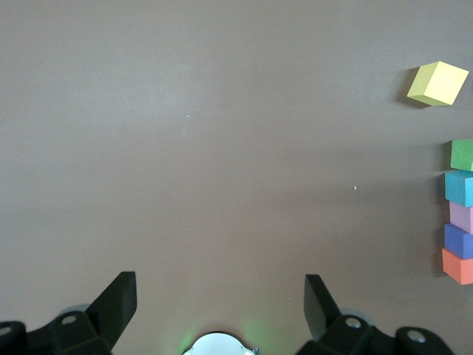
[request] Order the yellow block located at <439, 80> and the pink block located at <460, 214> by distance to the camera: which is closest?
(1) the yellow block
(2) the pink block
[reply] 1
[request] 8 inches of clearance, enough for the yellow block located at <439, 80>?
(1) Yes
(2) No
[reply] 1
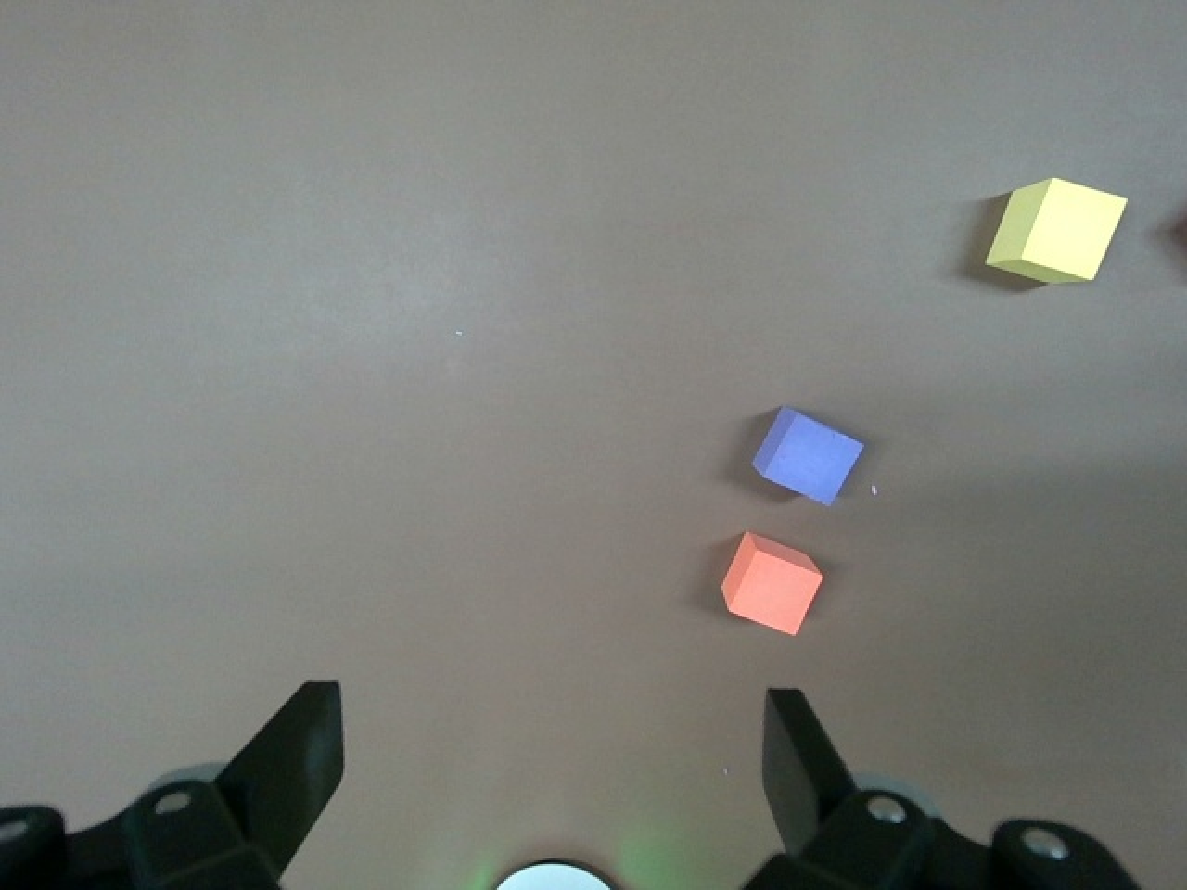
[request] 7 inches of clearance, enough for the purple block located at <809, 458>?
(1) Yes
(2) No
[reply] 1
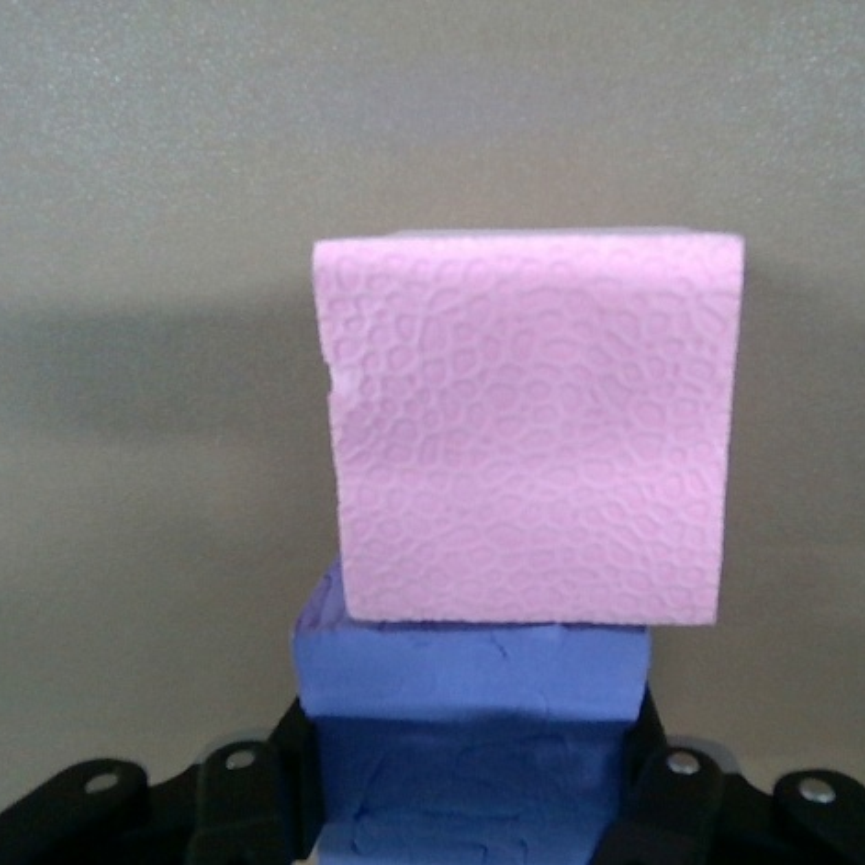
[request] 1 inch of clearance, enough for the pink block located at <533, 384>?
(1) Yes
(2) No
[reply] 2
